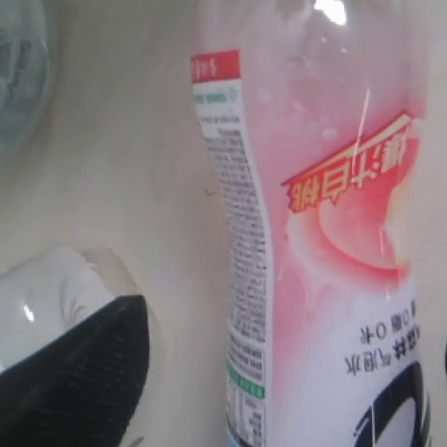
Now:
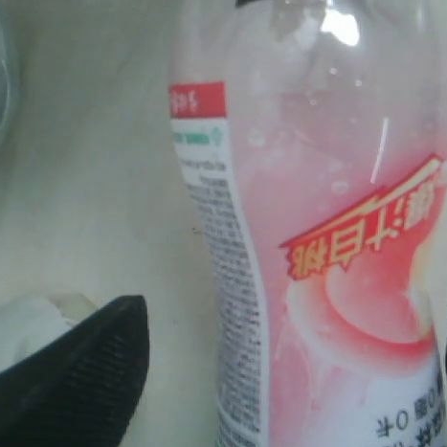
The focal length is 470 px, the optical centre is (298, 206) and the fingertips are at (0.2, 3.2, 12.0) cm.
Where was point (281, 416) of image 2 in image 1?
[283, 327]
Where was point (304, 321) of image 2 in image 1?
[302, 247]
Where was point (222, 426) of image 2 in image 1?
[233, 344]
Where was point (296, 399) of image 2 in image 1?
[294, 312]
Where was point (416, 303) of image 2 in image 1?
[393, 235]
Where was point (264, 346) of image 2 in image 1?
[269, 270]
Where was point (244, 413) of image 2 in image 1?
[252, 327]
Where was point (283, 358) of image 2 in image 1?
[285, 279]
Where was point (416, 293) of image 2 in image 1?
[393, 227]
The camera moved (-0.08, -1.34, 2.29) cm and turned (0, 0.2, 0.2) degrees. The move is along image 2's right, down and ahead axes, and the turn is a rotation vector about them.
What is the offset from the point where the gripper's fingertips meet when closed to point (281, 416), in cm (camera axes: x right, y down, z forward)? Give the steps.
Match in image 1: (283, 327)
Lens distortion: small
With the camera's turn undone = (283, 327) rotated by (0, -0.2, -0.2) degrees = (282, 327)
Parallax in y = 327 - 416 = -89 px
Pixels from centre = 327 - 206 = 121 px
Depth = (focal length · move down - pixels from centre · move ahead) / parallax = (470 · (-1.34) - 121 · 2.29) / (-89) = (-629.8 - 277.09) / (-89) = -906.89 / (-89) = 10.2 cm
Right of the camera = (x - centre x) · depth / focal length = (281 - 298) · 10.2 / 470 = -0.4 cm
Down from the camera = (y - centre y) · depth / focal length = (416 - 206) · 10.2 / 470 = 4.6 cm
Offset = (right, down, depth) - fingertips = (-0.4, 4.6, 10.2) - (0.2, 3.2, 12.0) = (-0.6, 1.4, -1.8) cm
Between the fingers? yes
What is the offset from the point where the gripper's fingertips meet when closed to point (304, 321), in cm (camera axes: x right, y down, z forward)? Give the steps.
Match in image 1: (302, 247)
Lens distortion: small
With the camera's turn undone = (302, 247) rotated by (0, -0.2, -0.2) degrees = (301, 247)
Parallax in y = 247 - 321 = -74 px
Pixels from centre = 247 - 206 = 41 px
Depth = (focal length · move down - pixels from centre · move ahead) / parallax = (470 · (-1.34) - 41 · 2.29) / (-74) = (-629.8 - 93.89) / (-74) = -723.69 / (-74) = 9.8 cm
Right of the camera = (x - centre x) · depth / focal length = (304 - 298) · 9.8 / 470 = 0.1 cm
Down from the camera = (y - centre y) · depth / focal length = (321 - 206) · 9.8 / 470 = 2.4 cm
Offset = (right, down, depth) - fingertips = (0.1, 2.4, 9.8) - (0.2, 3.2, 12.0) = (-0.1, -0.8, -2.2) cm
Between the fingers? maybe
